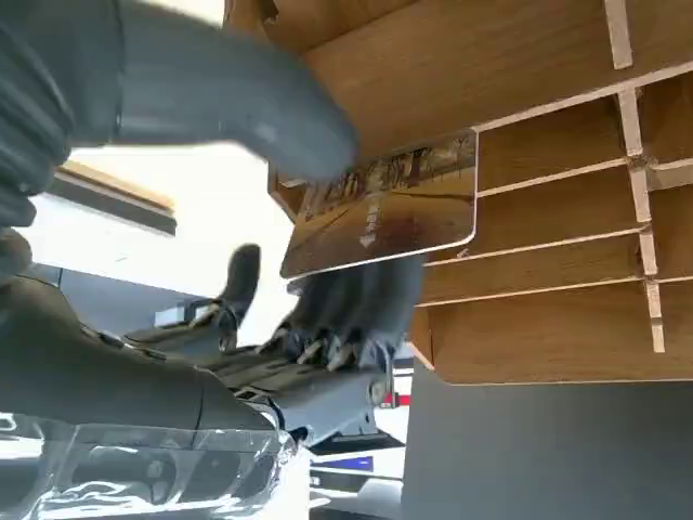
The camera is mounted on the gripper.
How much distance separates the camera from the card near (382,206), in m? 0.126
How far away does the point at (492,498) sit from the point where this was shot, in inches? 11.0
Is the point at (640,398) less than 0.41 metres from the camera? yes
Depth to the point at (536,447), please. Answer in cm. 27.9
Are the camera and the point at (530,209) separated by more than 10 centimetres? yes
